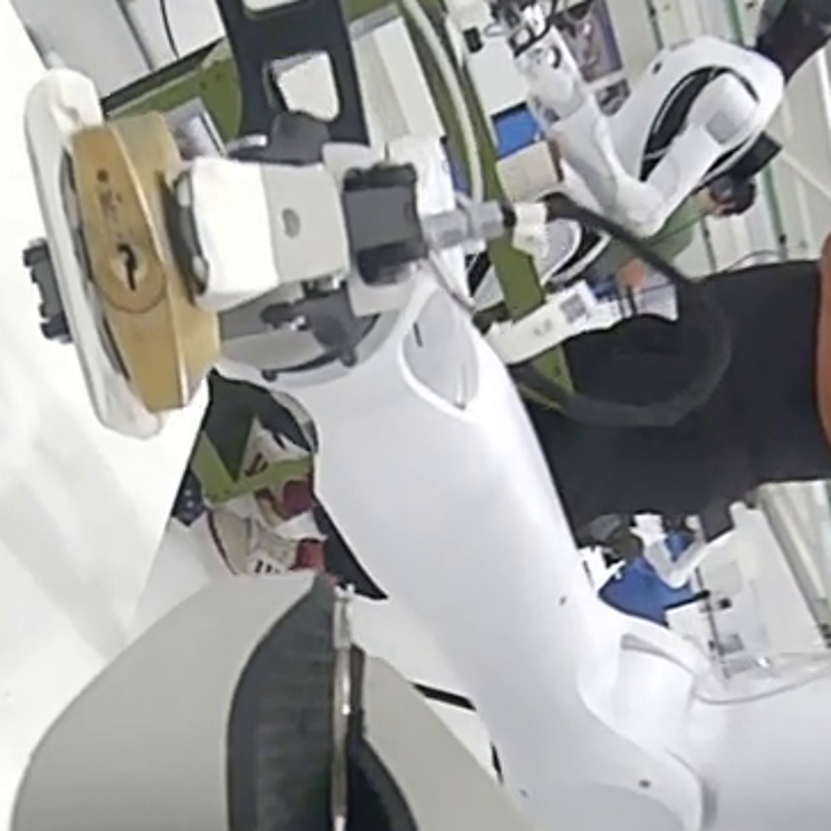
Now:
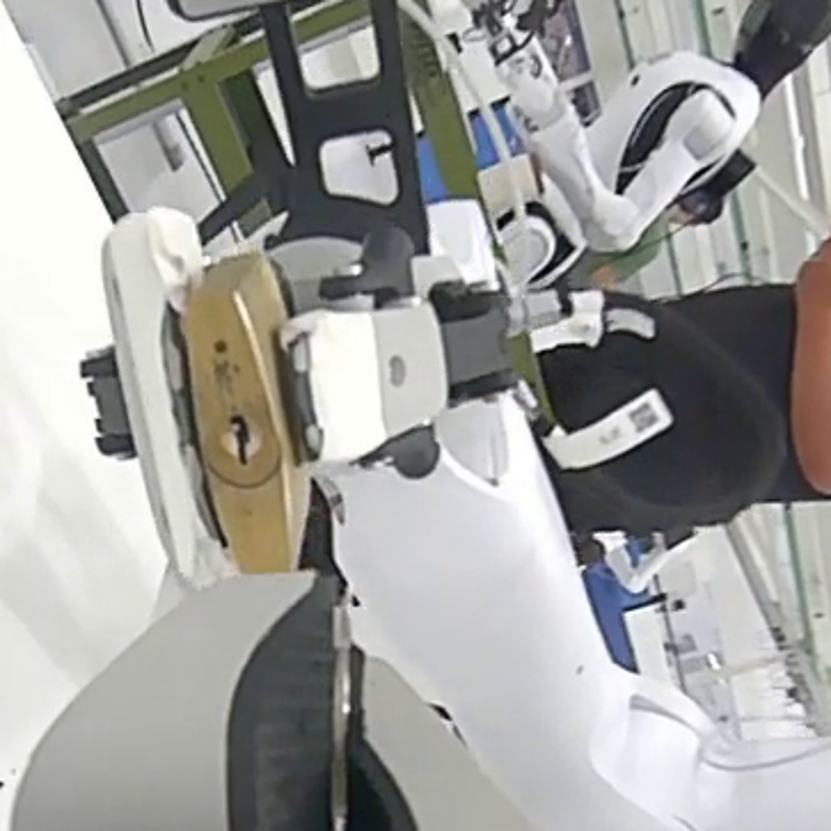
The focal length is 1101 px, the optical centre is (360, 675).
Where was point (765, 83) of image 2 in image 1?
[789, 65]
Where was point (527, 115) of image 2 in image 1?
[548, 106]
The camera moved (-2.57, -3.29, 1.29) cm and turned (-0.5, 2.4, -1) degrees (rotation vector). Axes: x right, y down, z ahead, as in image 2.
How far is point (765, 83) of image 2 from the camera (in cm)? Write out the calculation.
Match in image 1: (789, 65)
Lens distortion: too large to triangulate
Depth by eye ≈ 235.7 cm
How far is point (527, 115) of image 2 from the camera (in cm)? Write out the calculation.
Match in image 1: (548, 106)
Lens distortion: too large to triangulate
Depth by eye ≈ 222.4 cm
